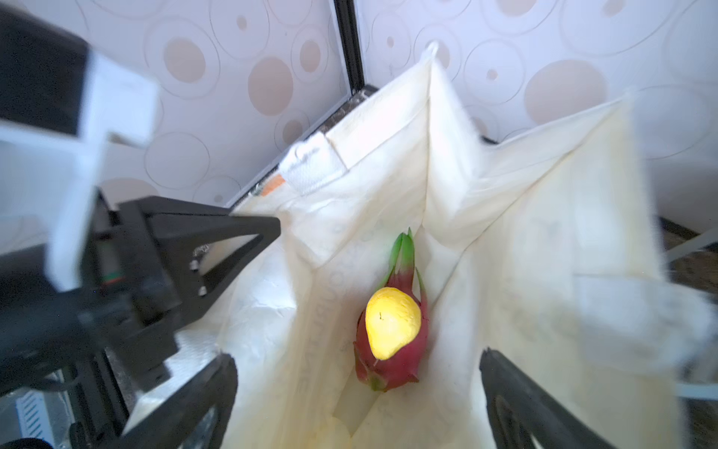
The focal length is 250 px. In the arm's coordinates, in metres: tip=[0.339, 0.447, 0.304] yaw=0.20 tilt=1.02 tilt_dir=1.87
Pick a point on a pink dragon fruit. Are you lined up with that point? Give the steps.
Pink dragon fruit: at (397, 365)
Going straight down, the gripper lands at: (388, 378)
Offset right in the picture ≈ 0.010 m
Offset up in the picture ≈ 0.010 m
Picture right, in the arm's axes = (cos(yaw), sin(yaw)) = (cos(0.20), sin(0.20)) = (0.980, 0.199)
Picture up, in the arm's axes = (-sin(yaw), cos(yaw)) = (-0.199, 0.980)
Move = offset right · picture right + offset up · picture up = 0.010 · (0.980, 0.199) + 0.010 · (-0.199, 0.980) = (0.008, 0.012) m
Target = tip + move = (0.339, 0.447) + (0.008, 0.012) = (0.347, 0.459) m
Distance to move = √(0.008² + 0.012²) = 0.014 m
Lined up (within 0.02 m)? 0.014 < 0.02, so yes
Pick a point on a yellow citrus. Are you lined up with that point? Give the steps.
Yellow citrus: at (391, 322)
Going straight down, the gripper lands at: (388, 378)
Offset right in the picture ≈ 0.009 m
Offset up in the picture ≈ 0.041 m
Picture right, in the arm's axes = (cos(yaw), sin(yaw)) = (cos(0.20), sin(0.20)) = (0.980, 0.199)
Picture up, in the arm's axes = (-sin(yaw), cos(yaw)) = (-0.199, 0.980)
Move = offset right · picture right + offset up · picture up = 0.009 · (0.980, 0.199) + 0.041 · (-0.199, 0.980) = (0.001, 0.042) m
Target = tip + move = (0.339, 0.447) + (0.001, 0.042) = (0.340, 0.489) m
Distance to move = √(0.001² + 0.042²) = 0.042 m
Lined up (within 0.02 m)? 0.042 ≥ 0.02, so no
